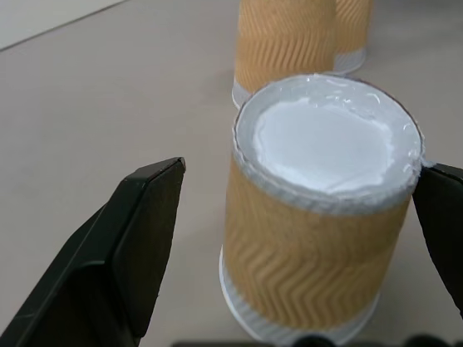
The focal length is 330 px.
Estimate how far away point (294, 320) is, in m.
0.104
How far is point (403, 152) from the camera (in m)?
0.082
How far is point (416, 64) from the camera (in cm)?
26.7
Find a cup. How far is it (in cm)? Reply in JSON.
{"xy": [287, 35], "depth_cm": 17.9}
